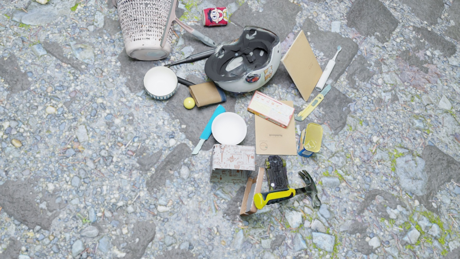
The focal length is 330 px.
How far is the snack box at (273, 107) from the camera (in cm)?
118.0
